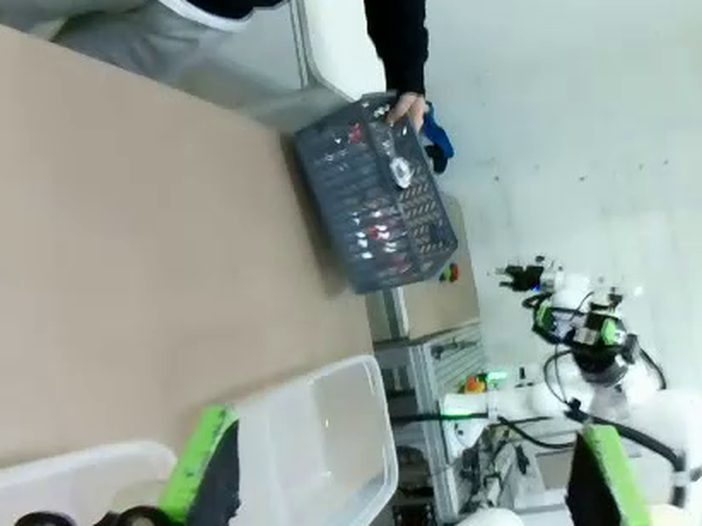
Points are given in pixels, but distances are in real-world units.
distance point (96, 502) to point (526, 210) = 274.9 centimetres
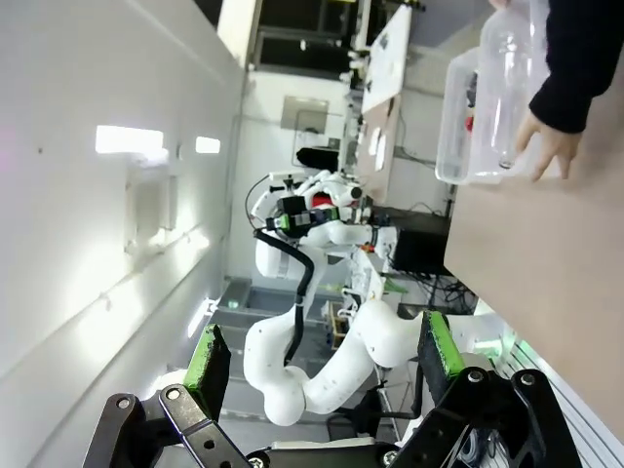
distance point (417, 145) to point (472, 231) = 110.1 centimetres
